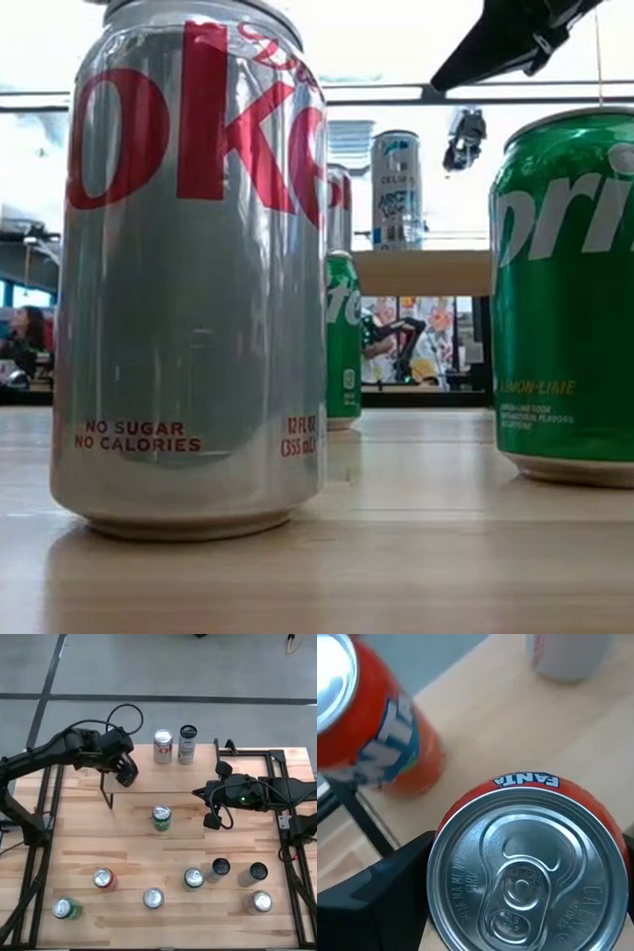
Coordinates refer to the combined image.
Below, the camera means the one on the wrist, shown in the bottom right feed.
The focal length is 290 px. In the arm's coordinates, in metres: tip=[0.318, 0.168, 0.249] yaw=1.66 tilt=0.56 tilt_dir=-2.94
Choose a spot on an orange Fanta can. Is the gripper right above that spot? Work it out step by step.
Orange Fanta can: pixel (528, 872)
Spot straight below the gripper: (525, 845)
Error right in the picture ≈ -0.001 m
Error up in the picture ≈ -0.008 m
Picture right, in the arm's axes = (cos(yaw), sin(yaw)) = (cos(1.66), sin(1.66)) = (-0.089, 0.996)
Picture up, in the arm's axes = (-sin(yaw), cos(yaw)) = (-0.996, -0.089)
Move = error right × picture right + error up × picture up = -0.001 × (-0.089, 0.996) + (-0.008) × (-0.996, -0.089) = (0.008, 0.000) m
Goal = tip + move = (0.318, 0.168) + (0.008, 0.000) = (0.326, 0.168) m
Length of the move = √(0.008² + 0.000²) = 0.008 m
Lined up (within 0.02 m)? 0.008 < 0.02, so yes
